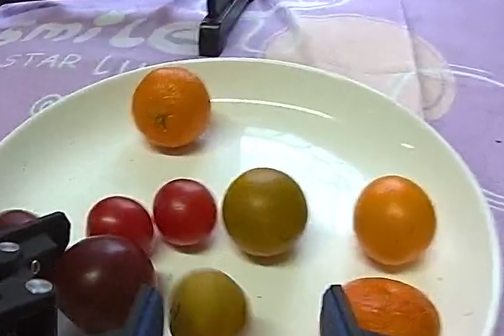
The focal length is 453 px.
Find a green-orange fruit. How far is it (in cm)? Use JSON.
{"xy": [265, 212], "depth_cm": 18.7}
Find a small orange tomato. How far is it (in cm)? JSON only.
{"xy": [393, 221], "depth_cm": 18.3}
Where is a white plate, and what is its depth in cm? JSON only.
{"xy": [454, 198], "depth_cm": 20.1}
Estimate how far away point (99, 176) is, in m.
0.248
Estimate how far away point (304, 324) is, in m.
0.180
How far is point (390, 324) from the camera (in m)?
0.140
